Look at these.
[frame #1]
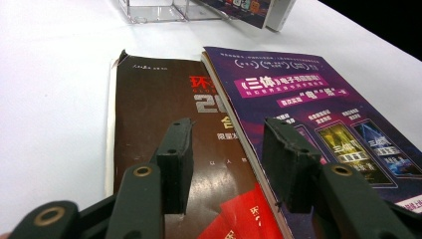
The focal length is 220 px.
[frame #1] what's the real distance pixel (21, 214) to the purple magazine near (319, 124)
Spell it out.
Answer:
twenty-three centimetres
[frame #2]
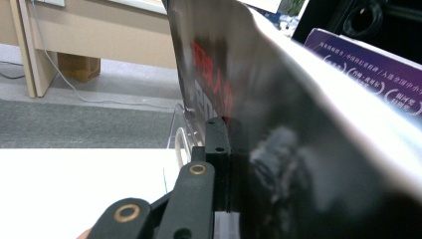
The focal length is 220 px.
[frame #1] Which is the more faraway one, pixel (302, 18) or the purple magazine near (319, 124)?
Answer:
pixel (302, 18)
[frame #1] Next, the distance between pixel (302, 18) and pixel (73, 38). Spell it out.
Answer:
forty-one centimetres
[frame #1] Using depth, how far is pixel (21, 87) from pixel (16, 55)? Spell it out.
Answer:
five centimetres
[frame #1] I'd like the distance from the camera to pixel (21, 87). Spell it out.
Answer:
seventeen centimetres
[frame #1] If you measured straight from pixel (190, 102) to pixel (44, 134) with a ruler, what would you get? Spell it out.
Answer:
eleven centimetres
